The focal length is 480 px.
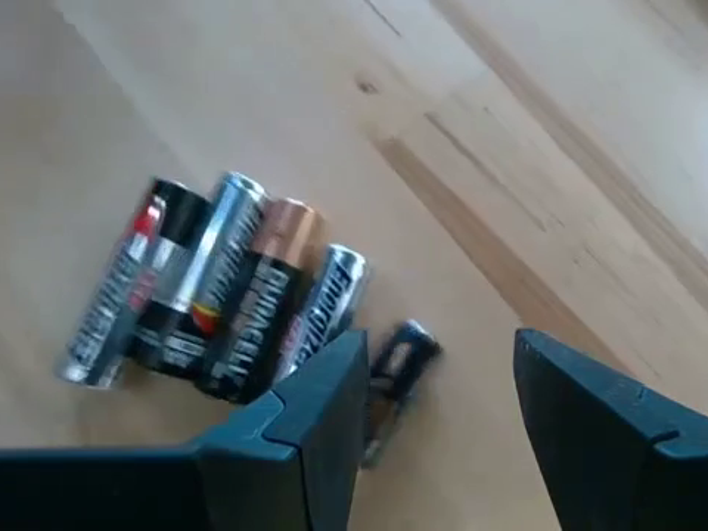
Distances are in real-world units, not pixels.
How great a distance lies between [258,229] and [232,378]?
3.5 centimetres

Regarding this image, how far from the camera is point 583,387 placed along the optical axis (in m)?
0.071

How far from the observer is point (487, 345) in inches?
4.83

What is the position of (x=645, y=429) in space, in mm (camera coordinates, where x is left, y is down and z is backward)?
(-37, 21, -58)

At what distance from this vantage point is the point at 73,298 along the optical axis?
12.4 centimetres

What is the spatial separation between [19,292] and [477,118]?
12.7cm

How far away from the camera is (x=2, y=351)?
121mm

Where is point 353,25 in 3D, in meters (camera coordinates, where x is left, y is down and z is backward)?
(0.000, -0.071, -0.141)

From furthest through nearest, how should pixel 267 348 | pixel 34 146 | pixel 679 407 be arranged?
pixel 34 146, pixel 267 348, pixel 679 407

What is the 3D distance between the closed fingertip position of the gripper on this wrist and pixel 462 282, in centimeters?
2.4

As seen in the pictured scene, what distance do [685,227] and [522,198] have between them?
0.049m

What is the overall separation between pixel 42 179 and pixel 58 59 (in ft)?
0.112

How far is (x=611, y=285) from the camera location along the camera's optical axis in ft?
0.414

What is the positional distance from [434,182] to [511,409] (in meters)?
0.064

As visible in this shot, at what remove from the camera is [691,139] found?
13.5 centimetres

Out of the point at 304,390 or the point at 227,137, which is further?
the point at 227,137

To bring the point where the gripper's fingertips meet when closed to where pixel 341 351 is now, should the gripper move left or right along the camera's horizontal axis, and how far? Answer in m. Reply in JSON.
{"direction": "left", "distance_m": 0.024}

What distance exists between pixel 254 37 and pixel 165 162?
0.044 m

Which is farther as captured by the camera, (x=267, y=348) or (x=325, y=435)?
(x=267, y=348)

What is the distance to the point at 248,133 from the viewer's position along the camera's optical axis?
13.4cm

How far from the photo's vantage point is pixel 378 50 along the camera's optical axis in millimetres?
140

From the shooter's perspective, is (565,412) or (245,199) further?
(245,199)

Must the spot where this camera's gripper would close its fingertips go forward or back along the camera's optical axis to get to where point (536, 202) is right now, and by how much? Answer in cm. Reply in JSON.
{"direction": "forward", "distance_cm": 2.3}

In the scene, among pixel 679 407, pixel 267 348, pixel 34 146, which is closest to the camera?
pixel 679 407

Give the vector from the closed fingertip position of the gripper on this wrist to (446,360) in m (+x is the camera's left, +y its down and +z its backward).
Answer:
(-0.002, 0.006, -0.014)

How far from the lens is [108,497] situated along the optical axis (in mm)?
38

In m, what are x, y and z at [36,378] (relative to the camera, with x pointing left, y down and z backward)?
(0.074, 0.027, -0.120)
